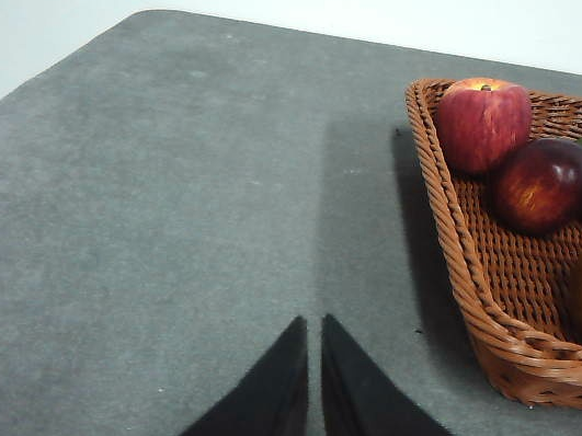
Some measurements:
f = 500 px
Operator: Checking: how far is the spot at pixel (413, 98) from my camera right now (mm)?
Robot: I'd estimate 373 millimeters.
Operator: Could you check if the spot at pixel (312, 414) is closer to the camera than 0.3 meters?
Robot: yes
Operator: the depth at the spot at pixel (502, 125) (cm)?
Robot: Maybe 34.0 centimeters.
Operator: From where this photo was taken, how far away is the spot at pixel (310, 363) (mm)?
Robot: That's 241 millimeters.
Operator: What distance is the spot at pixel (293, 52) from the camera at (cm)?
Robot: Around 60.3 centimeters.
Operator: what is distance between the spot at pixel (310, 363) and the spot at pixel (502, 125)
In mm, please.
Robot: Close to 216 millimeters.
